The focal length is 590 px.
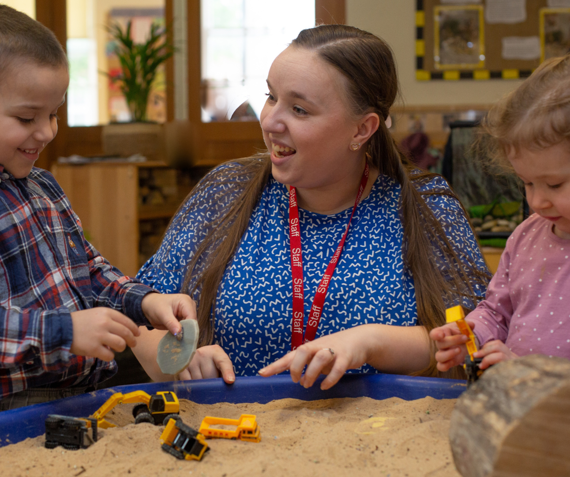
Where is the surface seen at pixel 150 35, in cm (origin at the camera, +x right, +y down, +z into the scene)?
(-93, -140, 405)

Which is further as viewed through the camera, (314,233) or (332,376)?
(314,233)

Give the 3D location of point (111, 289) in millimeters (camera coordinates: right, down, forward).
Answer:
(-313, 91, 1062)

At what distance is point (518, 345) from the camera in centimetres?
93

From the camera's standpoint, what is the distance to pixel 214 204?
1.35 metres

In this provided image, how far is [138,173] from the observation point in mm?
3434

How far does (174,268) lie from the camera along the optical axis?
1.28 meters

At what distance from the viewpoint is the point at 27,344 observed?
78 cm

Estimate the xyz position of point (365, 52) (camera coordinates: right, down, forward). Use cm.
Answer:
(16, -38, 120)

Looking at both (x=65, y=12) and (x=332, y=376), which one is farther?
(x=65, y=12)

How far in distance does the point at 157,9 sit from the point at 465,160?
3.78 meters

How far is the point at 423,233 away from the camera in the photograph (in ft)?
3.97

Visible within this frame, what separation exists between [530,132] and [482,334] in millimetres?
335

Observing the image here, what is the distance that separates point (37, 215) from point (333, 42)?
0.66m

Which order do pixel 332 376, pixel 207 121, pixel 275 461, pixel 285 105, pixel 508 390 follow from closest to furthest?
pixel 508 390 < pixel 275 461 < pixel 332 376 < pixel 285 105 < pixel 207 121

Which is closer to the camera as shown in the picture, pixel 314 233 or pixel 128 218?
pixel 314 233

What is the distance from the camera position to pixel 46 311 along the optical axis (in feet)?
2.63

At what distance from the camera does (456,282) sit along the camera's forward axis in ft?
3.88

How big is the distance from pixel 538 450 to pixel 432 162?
2371 millimetres

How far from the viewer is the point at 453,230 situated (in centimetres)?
124

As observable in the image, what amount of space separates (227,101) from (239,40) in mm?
427

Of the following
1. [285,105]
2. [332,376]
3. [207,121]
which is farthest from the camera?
[207,121]

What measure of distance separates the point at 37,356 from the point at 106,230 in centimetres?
277
